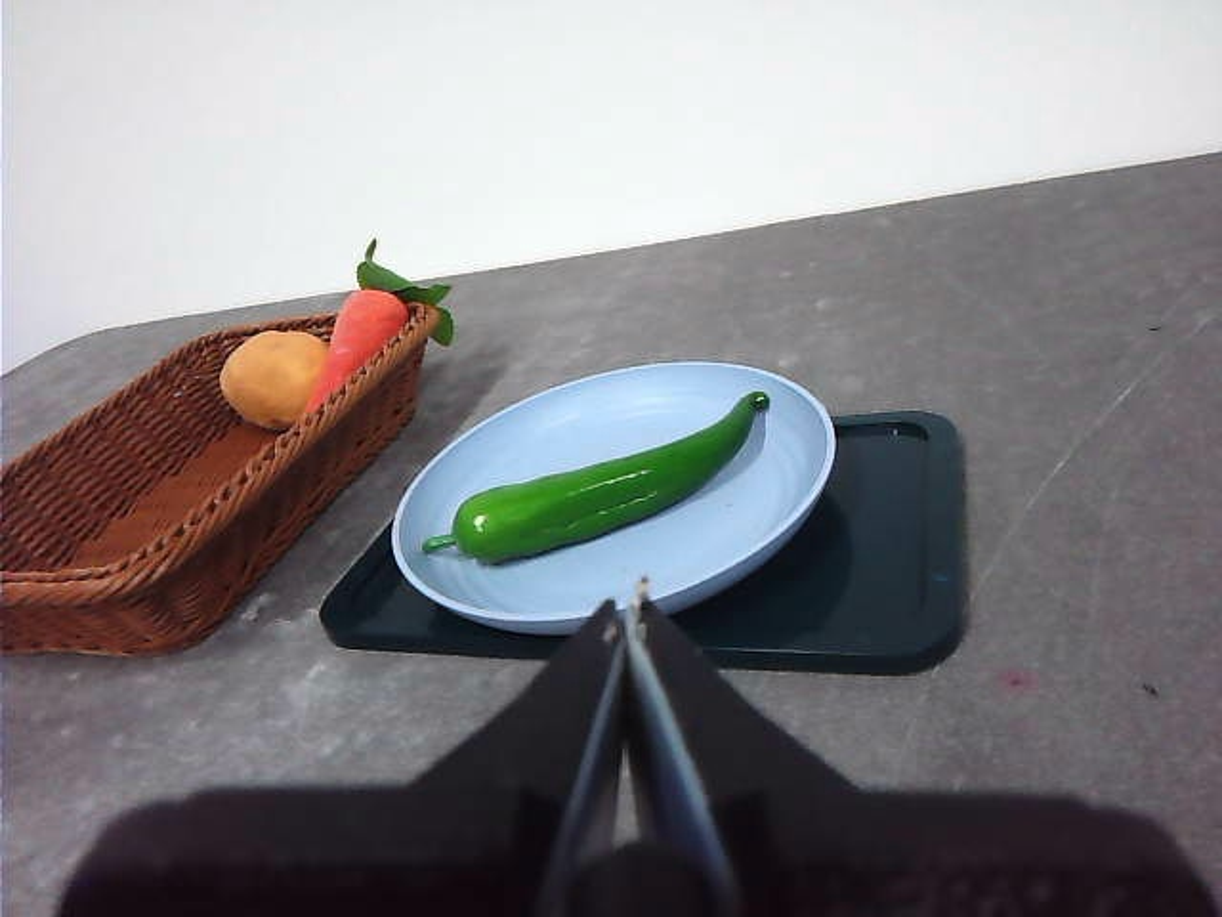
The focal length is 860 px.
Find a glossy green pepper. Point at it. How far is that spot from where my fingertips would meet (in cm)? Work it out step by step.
Where the fingertips would meet: pixel (633, 662), depth ~ 12.3 cm
Glossy green pepper: pixel (602, 488), depth ~ 36.9 cm
Ahead = object depth - fingertip depth = 36.9 - 12.3 = 24.6 cm
Right of the fingertips ~ -1.1 cm
Down from the fingertips ~ -1.6 cm
Distance = sqrt(ahead**2 + right**2 + down**2) = sqrt(24.6**2 + (-1.1)**2 + (-1.6)**2) = 24.7 cm
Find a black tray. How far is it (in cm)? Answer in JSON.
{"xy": [879, 575], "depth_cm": 32.2}
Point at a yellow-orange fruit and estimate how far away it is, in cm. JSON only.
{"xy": [273, 375], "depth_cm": 51.3}
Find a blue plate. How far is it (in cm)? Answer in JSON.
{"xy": [556, 575], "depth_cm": 36.4}
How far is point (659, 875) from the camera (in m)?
0.081
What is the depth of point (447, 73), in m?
0.717
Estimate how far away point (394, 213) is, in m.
0.795
